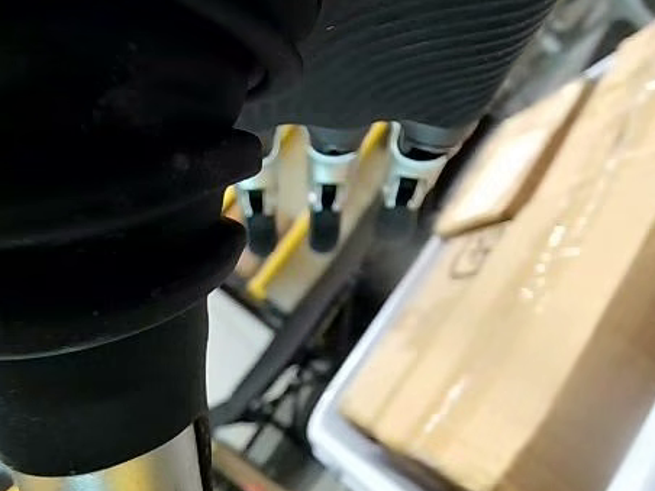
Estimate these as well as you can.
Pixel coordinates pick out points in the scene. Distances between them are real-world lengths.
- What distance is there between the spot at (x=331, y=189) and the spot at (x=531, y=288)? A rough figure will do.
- 22 centimeters or so.
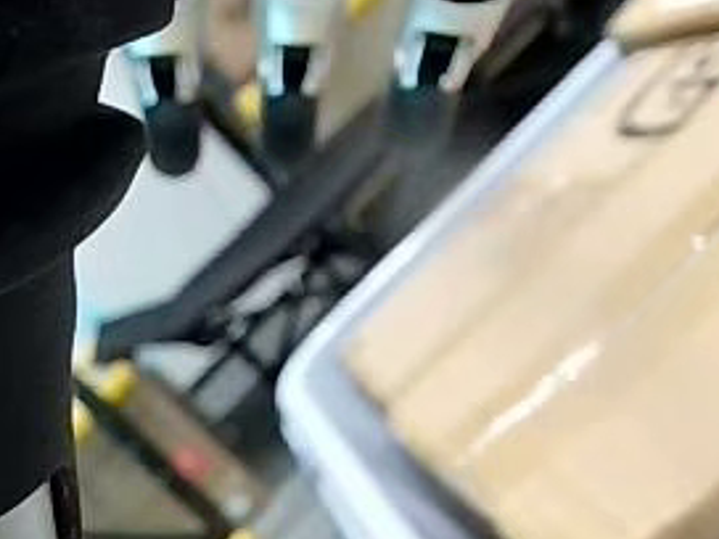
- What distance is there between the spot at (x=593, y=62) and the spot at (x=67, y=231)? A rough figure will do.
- 57 centimeters or so.
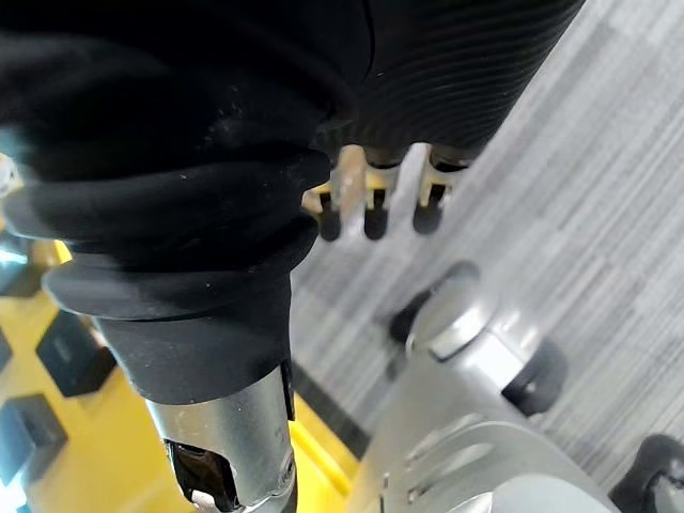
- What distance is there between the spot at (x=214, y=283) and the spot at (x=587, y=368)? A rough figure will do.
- 66 centimeters or so.
